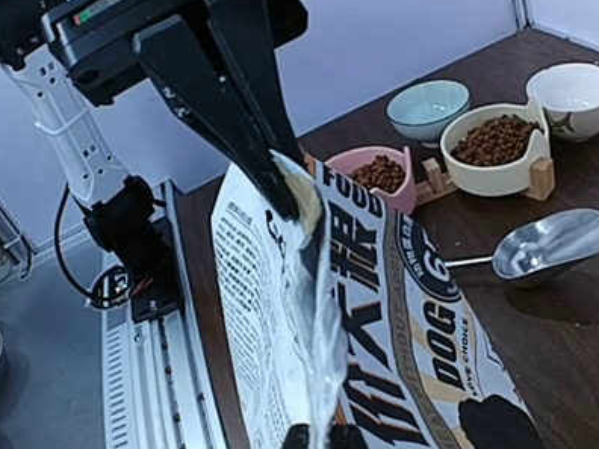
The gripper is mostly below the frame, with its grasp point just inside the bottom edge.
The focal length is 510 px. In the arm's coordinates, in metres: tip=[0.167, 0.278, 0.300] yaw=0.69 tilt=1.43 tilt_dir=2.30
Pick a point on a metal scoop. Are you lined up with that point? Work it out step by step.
Metal scoop: at (552, 244)
Spot straight below the gripper: (325, 445)
Offset right in the picture ≈ 0.139 m
Offset up in the picture ≈ 0.269 m
Picture right, in the arm's axes = (cos(yaw), sin(yaw)) = (cos(0.69), sin(0.69)) = (0.771, 0.637)
Picture up, in the arm's axes = (-sin(yaw), cos(yaw)) = (-0.637, 0.771)
Move = offset right × picture right + offset up × picture up = 0.139 × (0.771, 0.637) + 0.269 × (-0.637, 0.771) = (-0.064, 0.296) m
Goal = tip + move = (0.167, 0.278) + (-0.064, 0.296) = (0.103, 0.574) m
Length of the move = √((-0.064)² + 0.296²) = 0.303 m
Lined up (within 0.02 m)? 0.303 ≥ 0.02, so no
